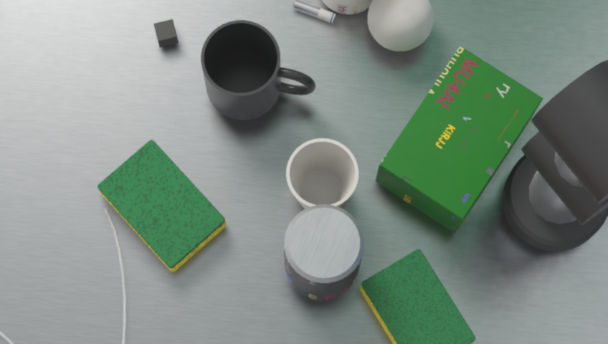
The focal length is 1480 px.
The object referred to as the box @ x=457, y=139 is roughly 0.16 m long.
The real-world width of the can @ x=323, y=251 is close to 0.07 m.
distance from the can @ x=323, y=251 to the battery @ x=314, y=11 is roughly 0.29 m
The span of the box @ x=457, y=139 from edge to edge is 0.10 m.
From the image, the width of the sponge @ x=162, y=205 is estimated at 0.07 m.
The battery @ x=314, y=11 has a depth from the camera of 1.52 m.
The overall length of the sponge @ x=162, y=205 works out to 0.11 m.
